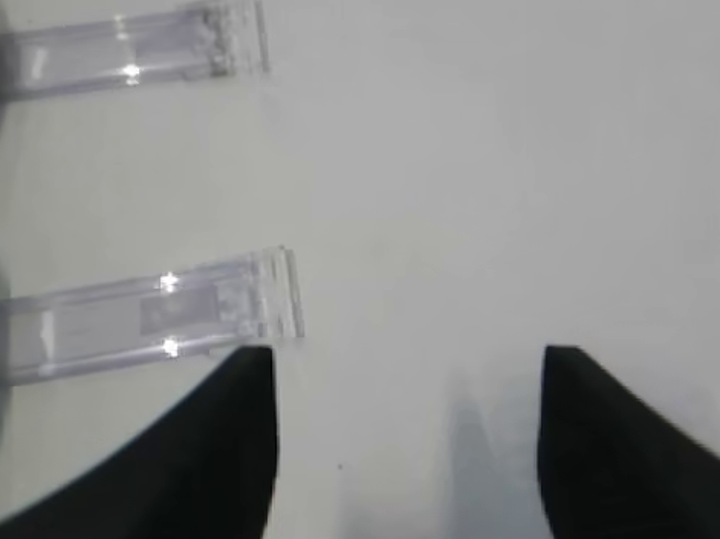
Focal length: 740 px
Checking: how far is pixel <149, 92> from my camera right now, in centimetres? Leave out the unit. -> 34.1
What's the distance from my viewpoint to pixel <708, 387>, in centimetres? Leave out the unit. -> 29.0
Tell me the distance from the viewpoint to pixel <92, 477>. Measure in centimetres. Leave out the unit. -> 8.3
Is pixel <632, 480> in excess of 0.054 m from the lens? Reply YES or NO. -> YES
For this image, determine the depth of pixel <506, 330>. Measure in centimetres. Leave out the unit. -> 30.2
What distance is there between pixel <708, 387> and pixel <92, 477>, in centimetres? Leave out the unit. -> 26.6
